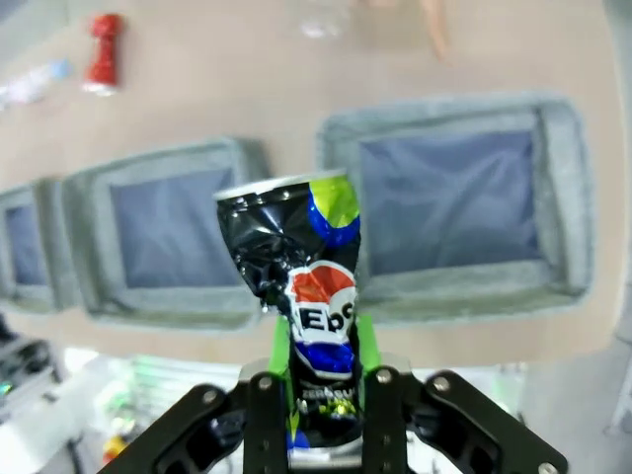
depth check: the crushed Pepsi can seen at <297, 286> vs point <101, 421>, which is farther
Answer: point <101, 421>
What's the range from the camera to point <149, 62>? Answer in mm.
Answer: 442 mm
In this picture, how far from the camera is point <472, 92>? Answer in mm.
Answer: 372 mm
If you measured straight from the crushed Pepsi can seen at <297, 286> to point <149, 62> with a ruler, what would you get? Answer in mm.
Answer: 484 mm
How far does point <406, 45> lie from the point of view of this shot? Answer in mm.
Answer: 377 mm
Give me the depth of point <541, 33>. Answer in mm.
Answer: 334 mm
